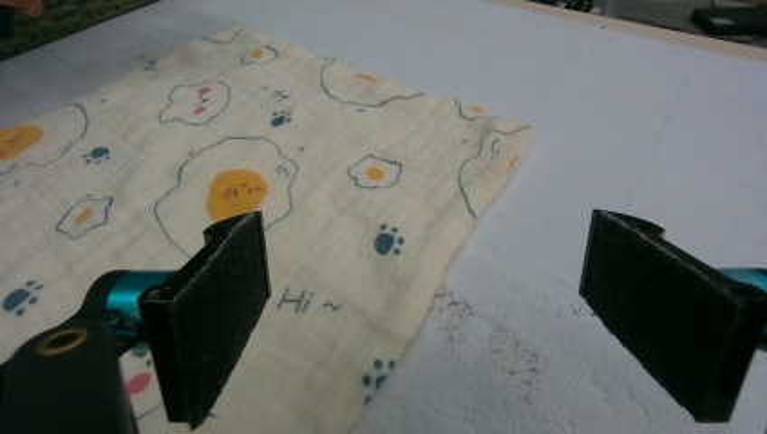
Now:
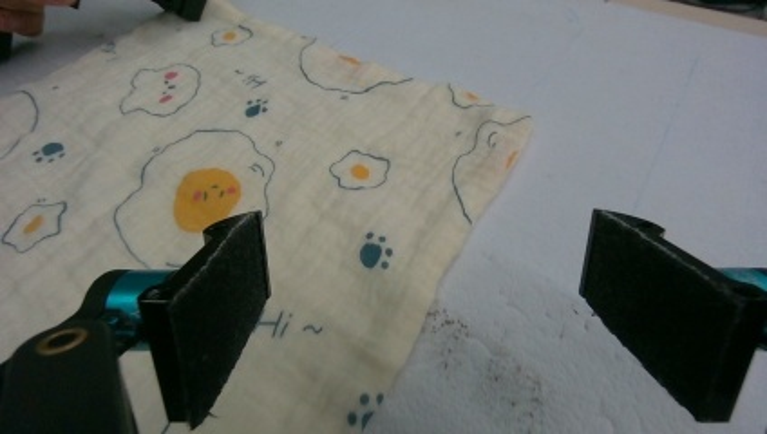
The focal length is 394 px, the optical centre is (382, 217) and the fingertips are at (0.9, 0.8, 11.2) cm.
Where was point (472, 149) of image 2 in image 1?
[477, 154]
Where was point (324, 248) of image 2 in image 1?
[342, 237]
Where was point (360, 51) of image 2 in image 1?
[375, 70]
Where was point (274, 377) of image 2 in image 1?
[296, 345]
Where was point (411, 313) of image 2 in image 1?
[420, 293]
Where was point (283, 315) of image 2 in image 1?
[305, 294]
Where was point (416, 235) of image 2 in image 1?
[426, 227]
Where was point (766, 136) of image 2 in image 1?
[750, 146]
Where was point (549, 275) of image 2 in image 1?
[546, 264]
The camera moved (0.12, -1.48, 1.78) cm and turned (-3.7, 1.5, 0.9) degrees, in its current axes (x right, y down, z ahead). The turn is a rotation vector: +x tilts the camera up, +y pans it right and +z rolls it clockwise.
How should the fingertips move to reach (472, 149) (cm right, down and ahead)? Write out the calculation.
Match in image 1: (477, 154)
Lens distortion: small
With the camera's turn undone = (477, 154) rotated by (3.7, -1.5, -0.9) degrees = (466, 127)
Shift in y = 127 - 149 = -22 px
Pixels from centre = 127 - 217 = -90 px
Depth = (focal length * move down - pixels from centre * move ahead) / shift = (394 * (-1.48) - (-90) * 1.78) / (-22) = (-583.12 - (-160.2)) / (-22) = -422.92 / (-22) = 19.2 cm
Right of the camera = (x - centre x) * depth / focal length = (472 - 382) * 19.2 / 394 = 4.4 cm
Down from the camera = (y - centre y) * depth / focal length = (149 - 217) * 19.2 / 394 = -3.3 cm
Offset = (right, down, depth) - fingertips = (4.4, -3.3, 19.2) - (0.9, 0.8, 11.2) = (3.5, -4.1, 8.0) cm
Between the fingers? no
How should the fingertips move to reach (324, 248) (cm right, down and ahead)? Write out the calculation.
Match in image 1: (342, 237)
Lens distortion: small
With the camera's turn undone = (342, 237) rotated by (3.7, -1.5, -0.9) degrees = (332, 212)
Shift in y = 212 - 248 = -36 px
Pixels from centre = 212 - 217 = -5 px
Depth = (focal length * move down - pixels from centre * move ahead) / shift = (394 * (-1.48) - (-5) * 1.78) / (-36) = (-583.12 - (-8.9)) / (-36) = -574.22 / (-36) = 16.0 cm
Right of the camera = (x - centre x) * depth / focal length = (324 - 382) * 16.0 / 394 = -2.4 cm
Down from the camera = (y - centre y) * depth / focal length = (248 - 217) * 16.0 / 394 = 1.3 cm
Offset = (right, down, depth) - fingertips = (-2.4, 1.3, 16.0) - (0.9, 0.8, 11.2) = (-3.3, 0.5, 4.8) cm
Between the fingers? no
